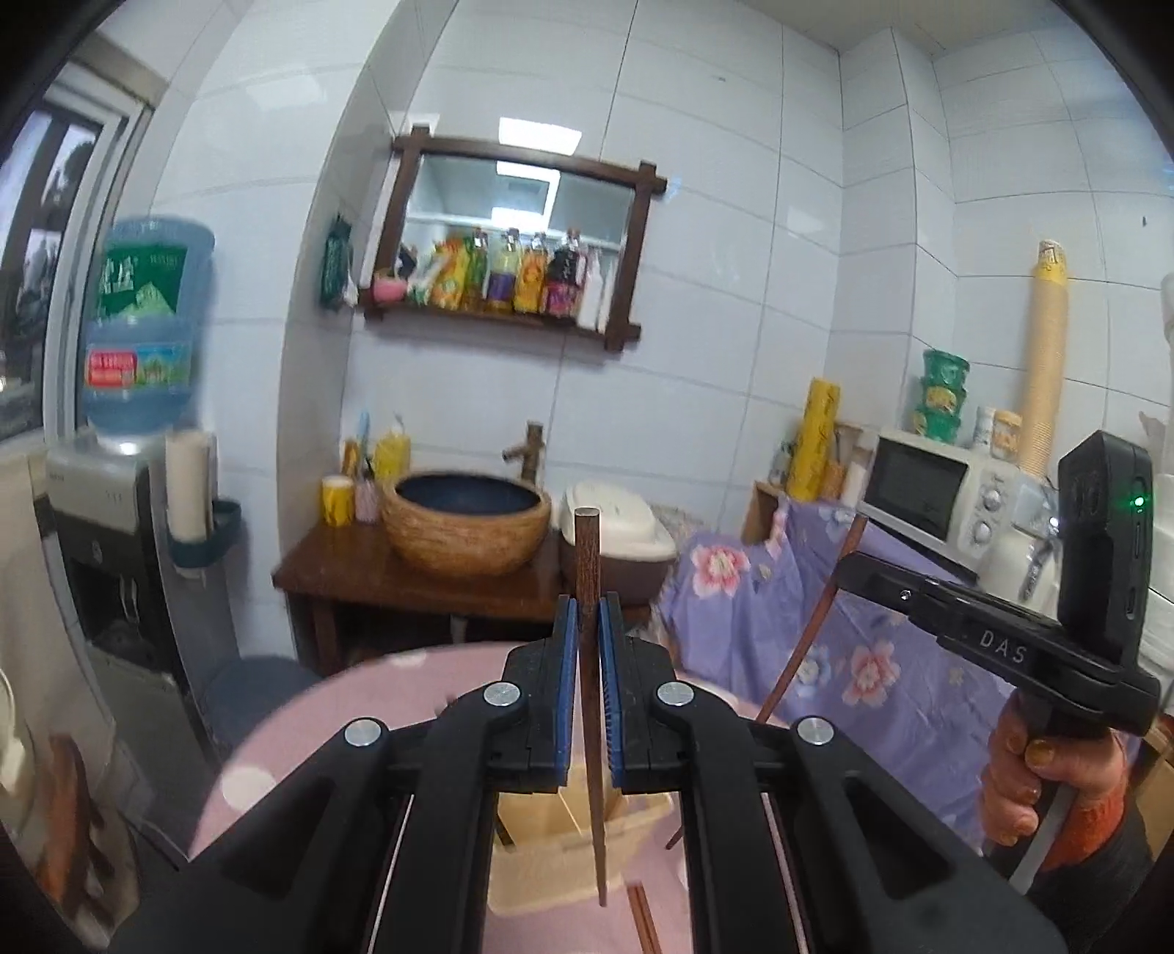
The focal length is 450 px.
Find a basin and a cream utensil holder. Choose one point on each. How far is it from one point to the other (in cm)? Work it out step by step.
Basin: at (467, 522), depth ≈ 81.3 cm
Cream utensil holder: at (558, 837), depth ≈ 23.5 cm
Difference in the image plane ≈ 27.0 cm
Depth difference = 81.3 − 23.5 = 57.8 cm
Total distance = √(difference in the image plane² + depth difference²) = √(27.0² + 57.8²) = 63.8 cm
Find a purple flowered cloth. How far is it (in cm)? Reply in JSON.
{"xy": [881, 646], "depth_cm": 77.4}
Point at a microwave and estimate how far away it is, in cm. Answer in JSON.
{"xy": [940, 485], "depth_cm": 80.4}
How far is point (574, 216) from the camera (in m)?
1.08
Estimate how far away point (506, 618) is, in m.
0.84
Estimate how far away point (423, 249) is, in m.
1.03
